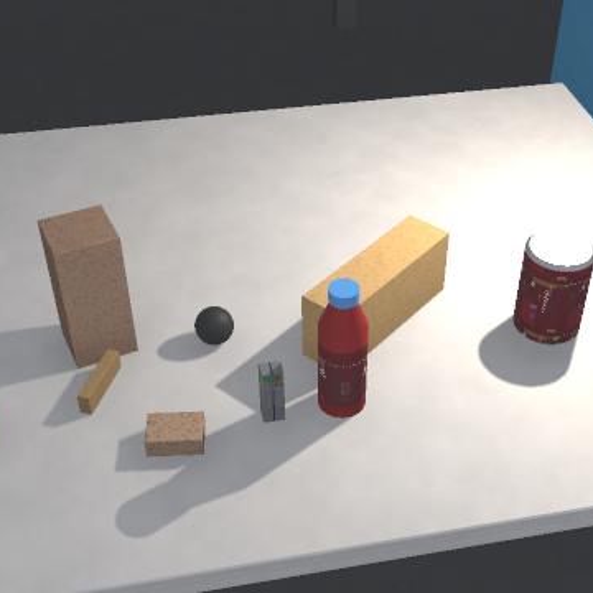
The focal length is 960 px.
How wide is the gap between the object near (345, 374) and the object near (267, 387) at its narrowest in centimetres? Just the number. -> 4
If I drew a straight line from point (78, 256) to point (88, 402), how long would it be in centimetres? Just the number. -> 15
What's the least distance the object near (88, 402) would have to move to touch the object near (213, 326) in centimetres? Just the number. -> 8
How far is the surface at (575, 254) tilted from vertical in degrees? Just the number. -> 89
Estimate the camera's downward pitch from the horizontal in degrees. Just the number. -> 39
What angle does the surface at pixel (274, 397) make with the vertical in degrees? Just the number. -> 0
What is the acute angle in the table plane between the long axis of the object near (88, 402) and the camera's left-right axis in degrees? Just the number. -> 74
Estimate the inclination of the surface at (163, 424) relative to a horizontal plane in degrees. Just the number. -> 0
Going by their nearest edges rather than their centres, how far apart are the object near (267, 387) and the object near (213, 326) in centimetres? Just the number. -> 10
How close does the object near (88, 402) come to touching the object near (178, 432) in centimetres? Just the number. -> 6
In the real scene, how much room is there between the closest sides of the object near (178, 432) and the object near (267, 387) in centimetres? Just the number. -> 6
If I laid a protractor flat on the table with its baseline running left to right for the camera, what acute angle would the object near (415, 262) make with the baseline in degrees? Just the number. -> 49
